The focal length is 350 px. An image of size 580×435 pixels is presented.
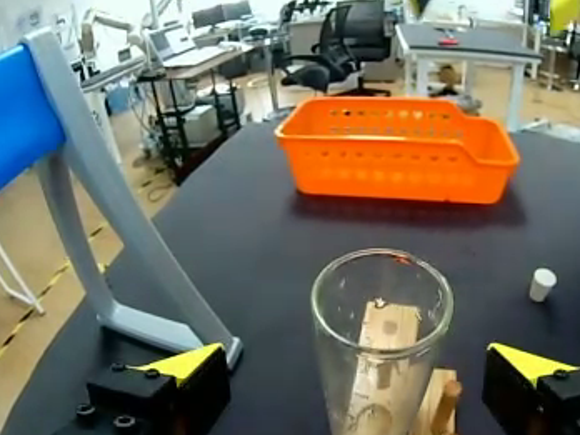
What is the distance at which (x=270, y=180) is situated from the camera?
50.6 centimetres

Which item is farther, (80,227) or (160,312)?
(160,312)

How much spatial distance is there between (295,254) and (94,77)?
333.4 centimetres

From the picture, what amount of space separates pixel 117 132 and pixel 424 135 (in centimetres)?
383.6

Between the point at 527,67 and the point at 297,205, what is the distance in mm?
4974

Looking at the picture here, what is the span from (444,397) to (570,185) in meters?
0.425

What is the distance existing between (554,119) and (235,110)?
274.8cm

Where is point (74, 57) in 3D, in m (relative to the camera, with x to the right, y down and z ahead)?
(-2.982, -2.070, 3.729)

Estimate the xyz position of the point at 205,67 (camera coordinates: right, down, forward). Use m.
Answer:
(-0.487, -0.812, 1.788)

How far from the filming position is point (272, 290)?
0.335 m

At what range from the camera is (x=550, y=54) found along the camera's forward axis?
3031 mm

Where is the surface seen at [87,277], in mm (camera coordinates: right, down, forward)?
(-188, 53, 283)

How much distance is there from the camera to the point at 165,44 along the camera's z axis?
6.268 feet

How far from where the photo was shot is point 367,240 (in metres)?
0.372

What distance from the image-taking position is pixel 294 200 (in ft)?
1.490

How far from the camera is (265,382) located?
0.255m

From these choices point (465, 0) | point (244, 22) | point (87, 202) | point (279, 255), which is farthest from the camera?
point (244, 22)

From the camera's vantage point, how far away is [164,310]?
33.4cm

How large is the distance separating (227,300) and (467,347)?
8.69 inches

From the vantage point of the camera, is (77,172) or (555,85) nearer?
(77,172)

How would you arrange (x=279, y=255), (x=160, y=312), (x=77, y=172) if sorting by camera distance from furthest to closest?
(x=279, y=255)
(x=160, y=312)
(x=77, y=172)

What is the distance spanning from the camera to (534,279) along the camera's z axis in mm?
256

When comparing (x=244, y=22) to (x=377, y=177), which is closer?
(x=377, y=177)
